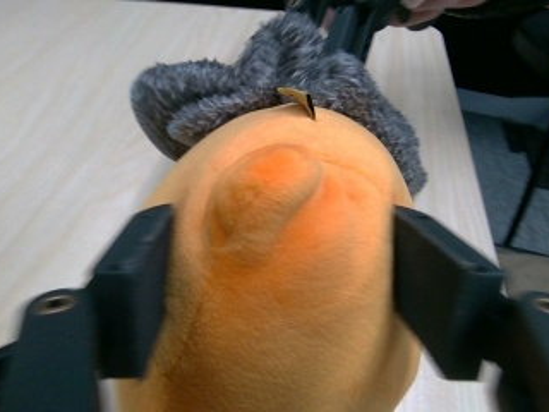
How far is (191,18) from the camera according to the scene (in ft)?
1.441

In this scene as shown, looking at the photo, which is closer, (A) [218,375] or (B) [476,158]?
(A) [218,375]

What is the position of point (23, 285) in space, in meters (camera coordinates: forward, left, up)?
(0.198, 0.142, -0.045)

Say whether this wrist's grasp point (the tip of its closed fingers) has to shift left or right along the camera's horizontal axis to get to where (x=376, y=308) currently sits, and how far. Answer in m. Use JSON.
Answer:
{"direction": "right", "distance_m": 0.023}

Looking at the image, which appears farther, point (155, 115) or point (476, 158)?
point (476, 158)

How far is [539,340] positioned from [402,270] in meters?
0.034

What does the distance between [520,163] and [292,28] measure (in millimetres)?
1382

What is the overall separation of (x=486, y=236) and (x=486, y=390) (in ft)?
0.315

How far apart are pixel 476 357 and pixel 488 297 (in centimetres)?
1.3

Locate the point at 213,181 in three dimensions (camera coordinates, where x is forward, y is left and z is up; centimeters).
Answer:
(9.1, 1.5, 0.6)

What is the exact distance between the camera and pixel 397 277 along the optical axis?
0.308 ft

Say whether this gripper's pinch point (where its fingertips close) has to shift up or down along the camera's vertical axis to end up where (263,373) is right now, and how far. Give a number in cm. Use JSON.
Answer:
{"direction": "down", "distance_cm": 2.7}

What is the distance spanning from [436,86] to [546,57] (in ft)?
0.261

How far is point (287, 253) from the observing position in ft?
0.270

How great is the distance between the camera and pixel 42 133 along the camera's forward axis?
287 mm

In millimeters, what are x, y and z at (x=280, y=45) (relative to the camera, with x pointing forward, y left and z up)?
(149, -2, 64)

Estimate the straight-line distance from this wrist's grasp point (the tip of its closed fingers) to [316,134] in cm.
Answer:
3.2

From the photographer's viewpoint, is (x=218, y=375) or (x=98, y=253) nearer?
(x=218, y=375)

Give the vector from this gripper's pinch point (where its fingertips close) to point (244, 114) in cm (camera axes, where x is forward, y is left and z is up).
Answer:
(2.4, 1.2, 4.2)

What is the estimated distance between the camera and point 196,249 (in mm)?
86

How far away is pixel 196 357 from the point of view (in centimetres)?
7.9

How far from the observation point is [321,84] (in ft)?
0.473

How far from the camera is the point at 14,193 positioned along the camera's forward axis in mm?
244

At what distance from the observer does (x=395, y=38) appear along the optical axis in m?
0.415

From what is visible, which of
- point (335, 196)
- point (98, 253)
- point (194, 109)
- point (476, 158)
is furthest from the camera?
point (476, 158)

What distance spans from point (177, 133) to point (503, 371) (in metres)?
0.129

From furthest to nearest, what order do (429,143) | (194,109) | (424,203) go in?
(429,143) > (424,203) > (194,109)
